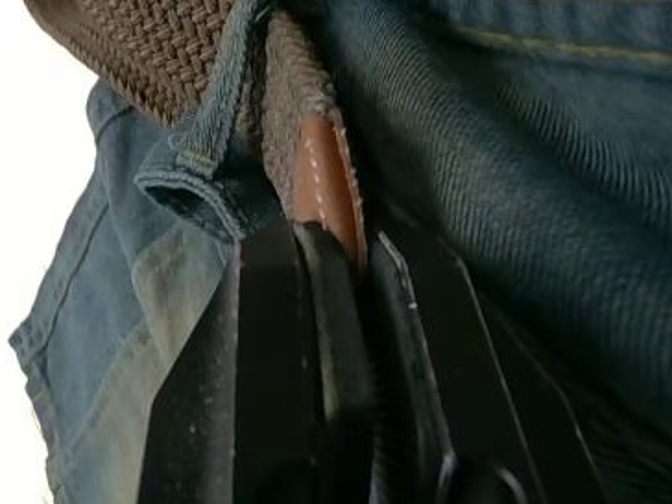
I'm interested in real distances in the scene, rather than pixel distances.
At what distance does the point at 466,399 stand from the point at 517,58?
6.5 centimetres

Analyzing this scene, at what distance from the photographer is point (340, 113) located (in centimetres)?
11.1

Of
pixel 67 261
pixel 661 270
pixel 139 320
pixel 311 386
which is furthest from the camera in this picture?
pixel 67 261

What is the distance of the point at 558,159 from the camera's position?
0.330ft

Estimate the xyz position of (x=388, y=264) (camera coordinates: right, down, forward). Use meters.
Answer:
(0.006, 0.001, 0.080)

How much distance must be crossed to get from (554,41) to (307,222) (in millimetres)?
44

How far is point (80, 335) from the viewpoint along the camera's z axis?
1.057 feet

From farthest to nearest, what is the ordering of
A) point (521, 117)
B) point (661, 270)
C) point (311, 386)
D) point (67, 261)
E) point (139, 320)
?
point (67, 261)
point (139, 320)
point (521, 117)
point (661, 270)
point (311, 386)

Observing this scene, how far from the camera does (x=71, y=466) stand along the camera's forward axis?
337 millimetres

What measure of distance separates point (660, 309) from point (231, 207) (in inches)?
3.05

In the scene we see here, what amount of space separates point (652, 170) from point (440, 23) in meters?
0.047

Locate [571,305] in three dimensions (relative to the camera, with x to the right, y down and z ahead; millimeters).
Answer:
(28, 6, 90)

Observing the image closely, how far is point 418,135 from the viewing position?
0.112 metres

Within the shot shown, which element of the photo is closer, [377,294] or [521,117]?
[377,294]

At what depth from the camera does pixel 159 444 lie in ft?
0.201

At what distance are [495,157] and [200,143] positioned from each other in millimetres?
65

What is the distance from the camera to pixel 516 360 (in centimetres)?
6.7

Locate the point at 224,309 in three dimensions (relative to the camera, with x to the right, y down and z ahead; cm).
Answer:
(-1.1, 0.6, 7.2)

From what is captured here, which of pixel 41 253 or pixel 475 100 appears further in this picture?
pixel 41 253

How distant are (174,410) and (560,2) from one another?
0.077 meters

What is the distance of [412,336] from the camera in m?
0.069

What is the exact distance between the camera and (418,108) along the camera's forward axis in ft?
0.372

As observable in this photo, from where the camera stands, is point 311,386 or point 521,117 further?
point 521,117
